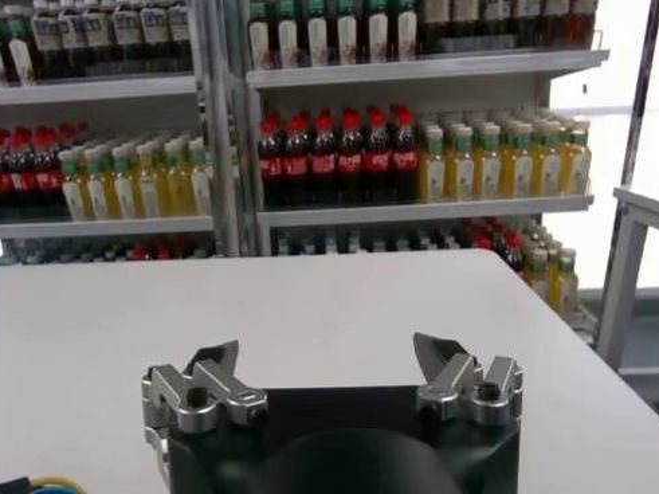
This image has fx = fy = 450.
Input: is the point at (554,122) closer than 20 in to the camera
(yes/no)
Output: No
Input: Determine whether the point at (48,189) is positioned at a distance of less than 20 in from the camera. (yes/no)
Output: No
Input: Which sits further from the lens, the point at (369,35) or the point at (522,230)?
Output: The point at (522,230), it's more distant.
